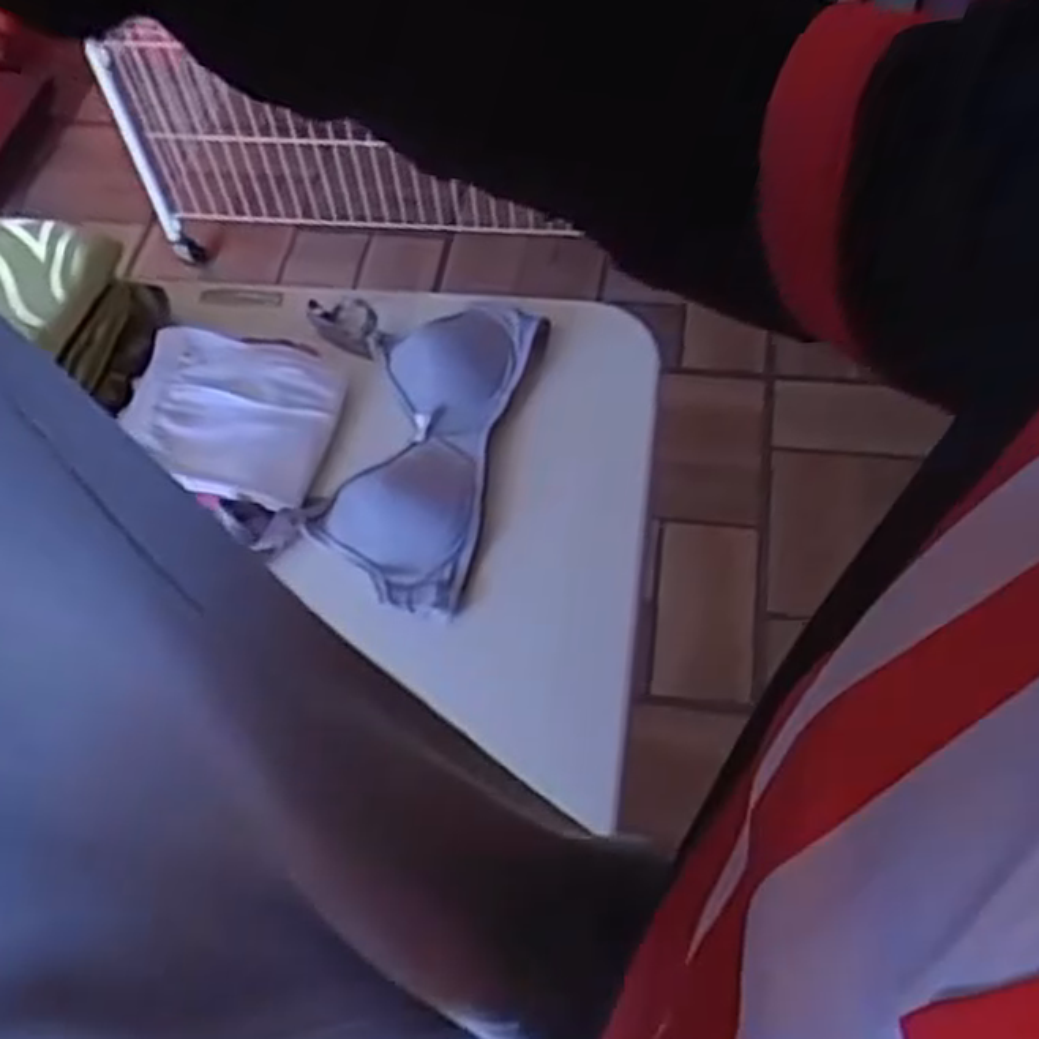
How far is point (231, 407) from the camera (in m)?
0.85
